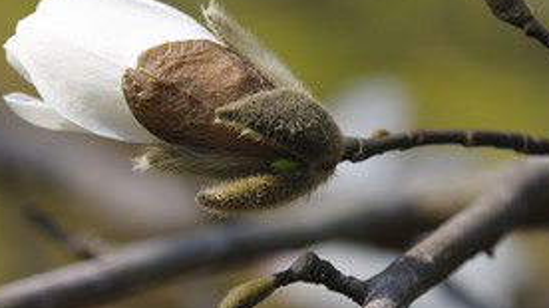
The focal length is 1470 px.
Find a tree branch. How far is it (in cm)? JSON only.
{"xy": [476, 140], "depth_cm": 21.1}
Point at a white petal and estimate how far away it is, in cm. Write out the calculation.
Pixel: (94, 52)
Opposite edges: (26, 78), (189, 16)
Apparent size = √((189 - 26)² + (78 - 16)²) = 174 px
Physical size ≈ 2.5 cm
Distance = focal length × physical size / apparent size = 1470 × 2.5 / 174 = 21.1 cm
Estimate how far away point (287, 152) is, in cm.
20.3
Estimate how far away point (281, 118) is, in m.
0.196
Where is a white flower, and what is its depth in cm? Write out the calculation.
Pixel: (176, 94)
Opposite edges: (20, 26), (335, 165)
Apparent size = √((335 - 20)² + (165 - 26)²) = 344 px
Physical size ≈ 4.9 cm
Distance = focal length × physical size / apparent size = 1470 × 4.9 / 344 = 20.9 cm
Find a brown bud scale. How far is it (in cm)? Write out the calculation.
Pixel: (193, 94)
Opposite edges: (128, 70), (279, 152)
Apparent size = √((279 - 128)² + (152 - 70)²) = 172 px
Physical size ≈ 2.4 cm
Distance = focal length × physical size / apparent size = 1470 × 2.4 / 172 = 20.5 cm
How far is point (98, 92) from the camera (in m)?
0.210
